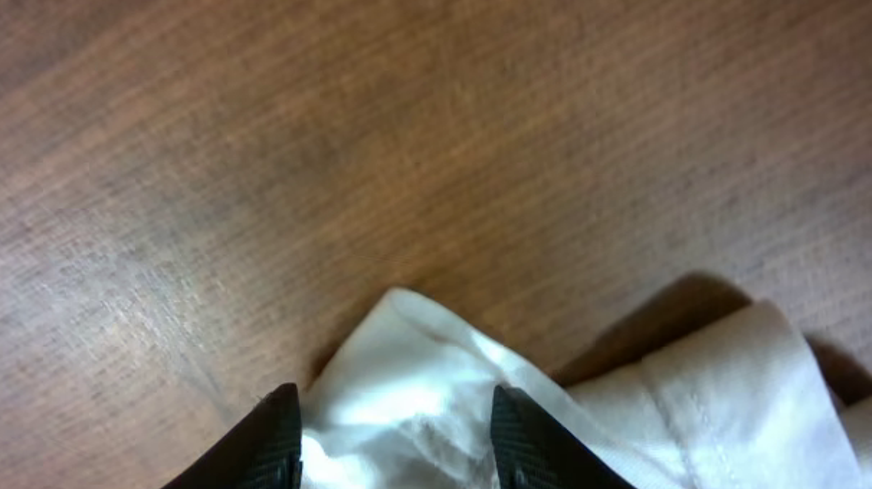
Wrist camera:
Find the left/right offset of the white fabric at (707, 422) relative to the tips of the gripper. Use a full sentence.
Relative to the jaws, the side-to-side position of the white fabric at (707, 422) is 6.0 centimetres to the right.
